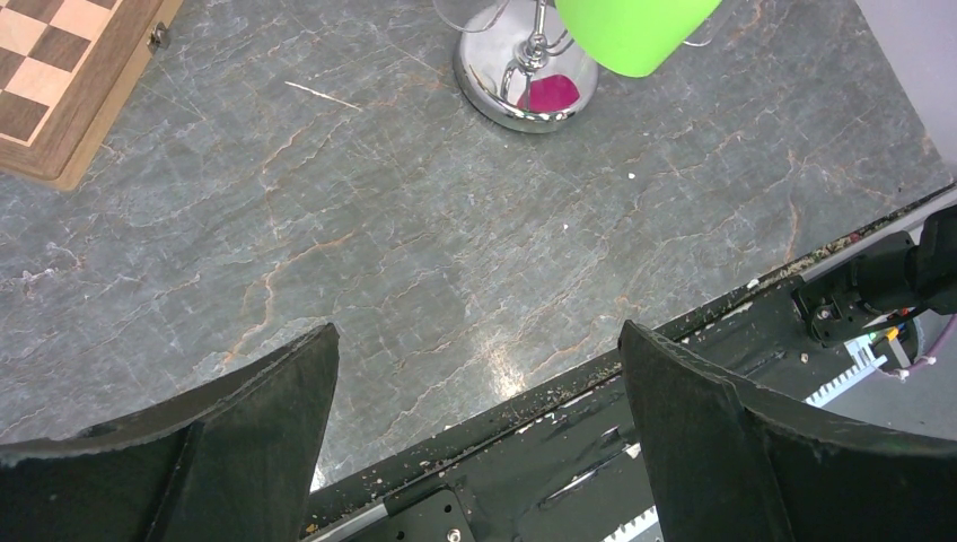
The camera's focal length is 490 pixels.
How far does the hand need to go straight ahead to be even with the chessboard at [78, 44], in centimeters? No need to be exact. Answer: approx. 29 centimeters
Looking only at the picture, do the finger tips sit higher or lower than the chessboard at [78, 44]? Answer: lower
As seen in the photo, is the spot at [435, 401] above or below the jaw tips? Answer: below
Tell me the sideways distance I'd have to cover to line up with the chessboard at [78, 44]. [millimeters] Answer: 307 millimeters left
